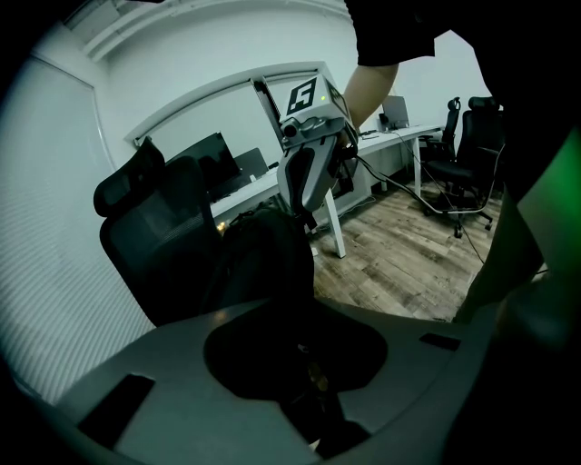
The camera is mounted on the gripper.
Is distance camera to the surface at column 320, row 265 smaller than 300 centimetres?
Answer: Yes.
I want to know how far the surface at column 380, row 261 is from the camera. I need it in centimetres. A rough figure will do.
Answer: Roughly 97 centimetres from the viewpoint.
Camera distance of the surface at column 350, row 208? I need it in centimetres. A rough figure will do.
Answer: Approximately 178 centimetres.
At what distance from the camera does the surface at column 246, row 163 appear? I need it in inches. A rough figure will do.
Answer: It's roughly 46 inches from the lens.
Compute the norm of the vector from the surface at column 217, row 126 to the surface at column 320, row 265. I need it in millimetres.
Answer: It comes to 1742 millimetres.
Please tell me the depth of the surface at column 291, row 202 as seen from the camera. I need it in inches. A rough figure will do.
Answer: Maybe 6 inches.
